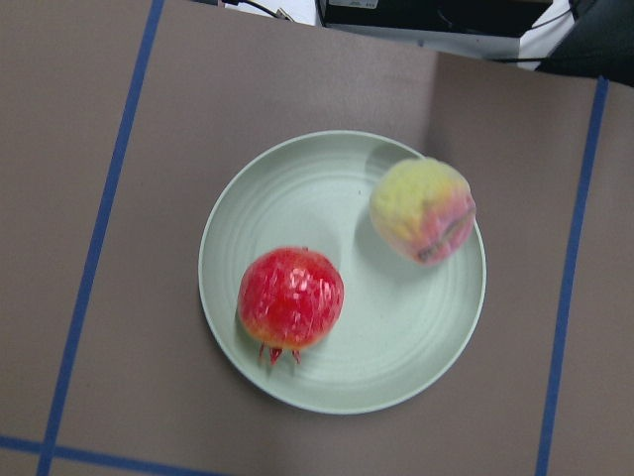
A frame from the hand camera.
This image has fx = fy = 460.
Measure the point at (536, 116) to the point at (182, 348), straight line.
A: 373 mm
B: 181 mm
A
Measure the point at (200, 176) to the point at (172, 457), straight line.
A: 79 mm
B: 236 mm
C: 114 mm
D: 164 mm
B
Measure the point at (543, 306) to the point at (363, 31), straight line.
A: 246 mm
B: 351 mm
C: 173 mm
D: 499 mm
B
Is the point at (182, 348) nearer the camera than the point at (363, 31), or is it the reverse?
A: the point at (363, 31)
B: the point at (182, 348)
B
